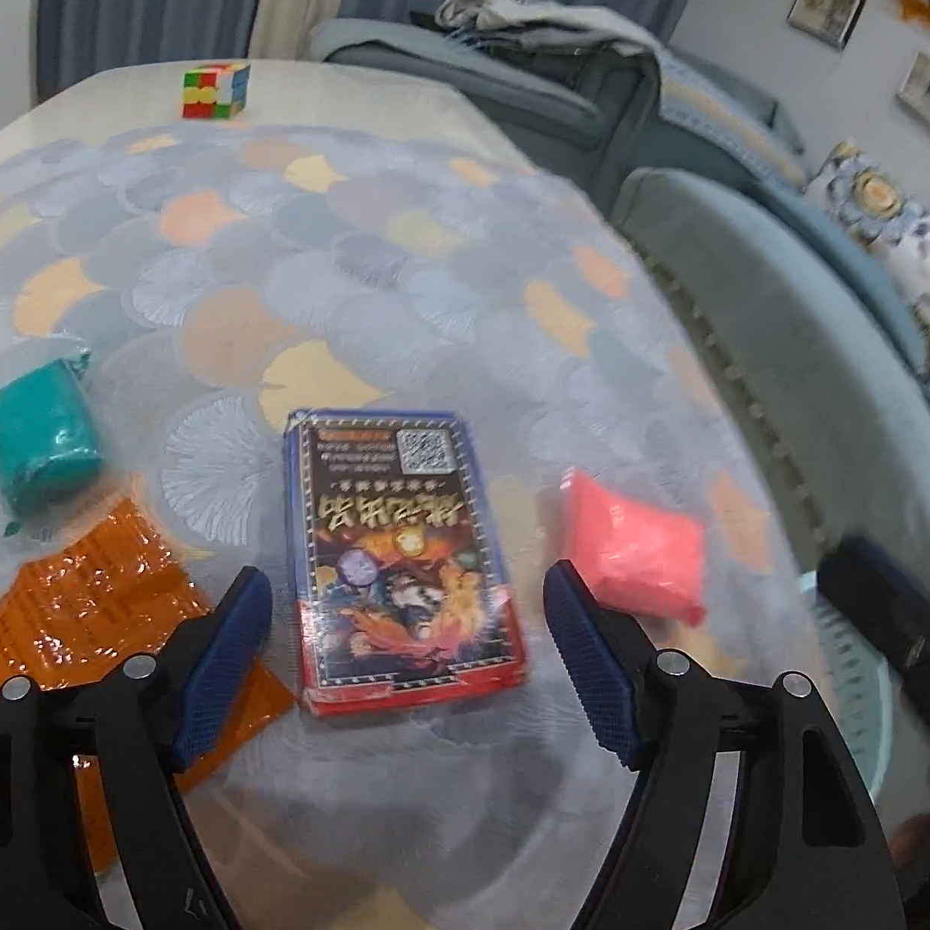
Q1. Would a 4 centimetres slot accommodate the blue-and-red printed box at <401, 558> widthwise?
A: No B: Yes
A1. A

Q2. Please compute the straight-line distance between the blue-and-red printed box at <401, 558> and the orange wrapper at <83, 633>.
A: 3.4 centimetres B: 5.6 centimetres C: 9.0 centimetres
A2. C

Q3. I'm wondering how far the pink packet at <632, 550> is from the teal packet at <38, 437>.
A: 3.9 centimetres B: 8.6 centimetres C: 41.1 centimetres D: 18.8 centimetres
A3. D

